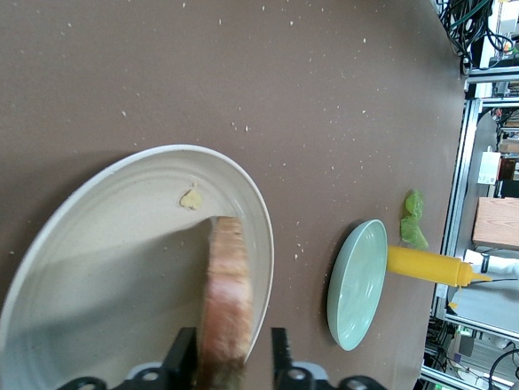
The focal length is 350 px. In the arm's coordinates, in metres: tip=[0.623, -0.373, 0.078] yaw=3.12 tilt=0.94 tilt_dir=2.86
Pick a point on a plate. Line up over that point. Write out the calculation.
Plate: at (108, 282)
Where the gripper would land: (135, 297)
Offset right in the picture ≈ -0.015 m
Offset up in the picture ≈ 0.018 m
Picture right, in the arm's axes = (cos(yaw), sin(yaw)) = (cos(3.12), sin(3.12)) = (-1.000, 0.022)
Picture up, in the arm's axes = (-sin(yaw), cos(yaw)) = (-0.022, -1.000)
Move = offset right · picture right + offset up · picture up = -0.015 · (-1.000, 0.022) + 0.018 · (-0.022, -1.000) = (0.015, -0.018) m
Target = tip + move = (0.623, -0.373) + (0.015, -0.018) = (0.638, -0.391) m
Length of the move = √(0.015² + (-0.018)²) = 0.023 m
Lined up before moving (within 0.02 m)? 0.023 ≥ 0.02, so no
